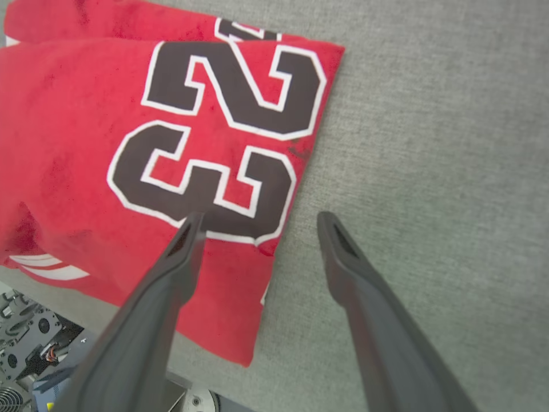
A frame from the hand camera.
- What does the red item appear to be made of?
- The red item appears to be made of fabric.
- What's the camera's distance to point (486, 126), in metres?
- ~0.119 m
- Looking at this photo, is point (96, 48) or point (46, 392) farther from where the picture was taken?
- point (46, 392)
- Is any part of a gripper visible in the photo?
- Yes, two dark gripper fingers are visible.
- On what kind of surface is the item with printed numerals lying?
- A plain grey surface
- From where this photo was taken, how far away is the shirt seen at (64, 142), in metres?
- ~0.129 m
